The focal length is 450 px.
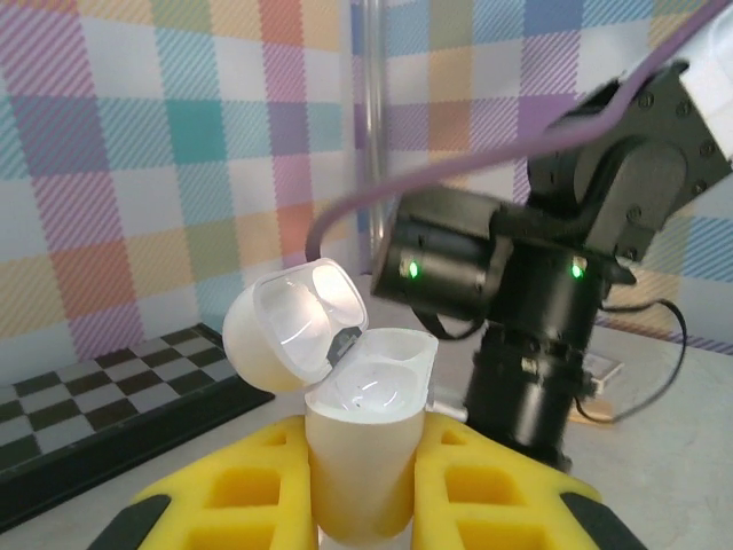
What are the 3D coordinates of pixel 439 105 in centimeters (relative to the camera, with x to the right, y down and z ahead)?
(14.8, -31.8, 83.7)

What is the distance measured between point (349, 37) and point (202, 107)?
0.360m

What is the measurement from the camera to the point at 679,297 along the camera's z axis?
662 mm

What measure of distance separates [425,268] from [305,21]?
703 millimetres

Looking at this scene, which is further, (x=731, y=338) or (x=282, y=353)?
(x=731, y=338)

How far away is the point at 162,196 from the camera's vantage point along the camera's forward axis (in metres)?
0.626

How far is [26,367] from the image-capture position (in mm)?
532

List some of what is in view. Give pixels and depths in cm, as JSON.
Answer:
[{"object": "charging case", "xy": [361, 437], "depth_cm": 6.9}]

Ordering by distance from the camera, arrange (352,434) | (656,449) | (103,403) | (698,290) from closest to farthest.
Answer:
(352,434) → (656,449) → (103,403) → (698,290)

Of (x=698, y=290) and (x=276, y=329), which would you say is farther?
(x=698, y=290)

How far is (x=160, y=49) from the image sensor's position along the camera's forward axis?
1.940ft

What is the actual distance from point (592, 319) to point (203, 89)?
61.2 centimetres

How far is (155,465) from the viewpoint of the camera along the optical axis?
1.366ft

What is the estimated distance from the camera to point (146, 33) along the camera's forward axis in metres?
0.574

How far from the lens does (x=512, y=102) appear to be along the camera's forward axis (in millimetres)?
752

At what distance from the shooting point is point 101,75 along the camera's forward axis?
543 mm

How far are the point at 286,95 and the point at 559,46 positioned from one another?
1.447 ft

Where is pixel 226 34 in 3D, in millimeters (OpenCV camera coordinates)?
(-197, -356, 658)
